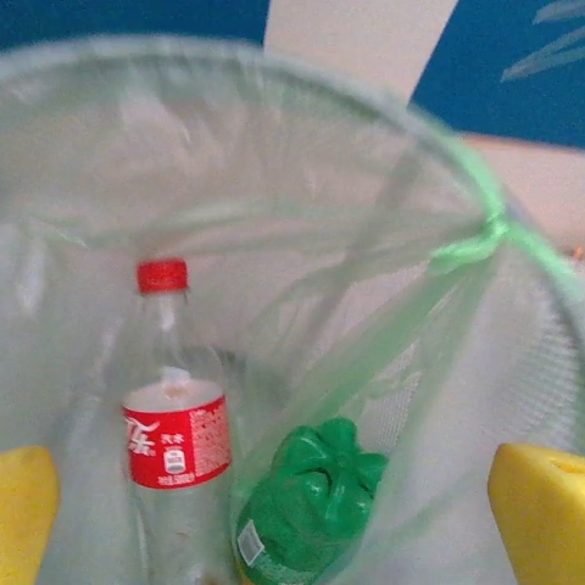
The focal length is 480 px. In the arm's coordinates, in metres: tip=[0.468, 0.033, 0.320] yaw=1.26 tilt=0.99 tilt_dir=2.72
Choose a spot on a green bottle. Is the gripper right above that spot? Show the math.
Green bottle: pixel (313, 488)
Where the gripper would land: (215, 538)
Gap right in the picture ≈ 0.044 m
Gap up in the picture ≈ 0.018 m
Picture right, in the arm's axes = (cos(yaw), sin(yaw)) = (cos(1.26), sin(1.26)) = (0.306, 0.952)
Picture up, in the arm's axes = (-sin(yaw), cos(yaw)) = (-0.952, 0.306)
Move = gap right × picture right + gap up × picture up = 0.044 × (0.306, 0.952) + 0.018 × (-0.952, 0.306) = (-0.004, 0.047) m
Target = tip + move = (0.468, 0.033) + (-0.004, 0.047) = (0.464, 0.080) m
Distance to move = √((-0.004)² + 0.047²) = 0.047 m
Lined up (within 0.02 m)? 0.047 ≥ 0.02, so no
